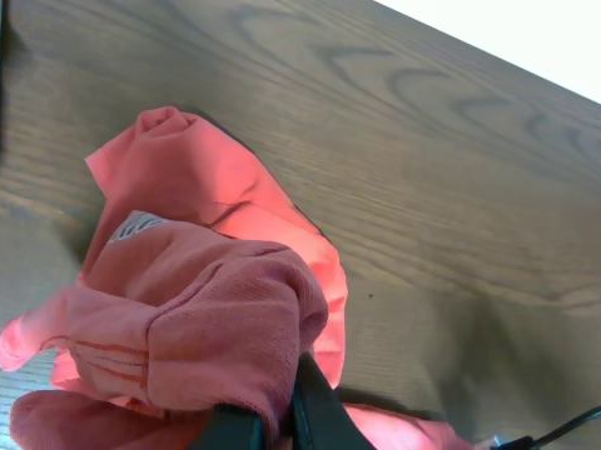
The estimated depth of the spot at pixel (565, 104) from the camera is 64.4 centimeters.
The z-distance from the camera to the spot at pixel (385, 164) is 48.1 centimeters.
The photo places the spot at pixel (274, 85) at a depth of 43.6 centimeters.
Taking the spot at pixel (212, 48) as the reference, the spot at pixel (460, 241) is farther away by 9.7 centimeters.
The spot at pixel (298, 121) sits 44.1 centimeters from the camera.
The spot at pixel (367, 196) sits 46.3 centimeters from the camera.
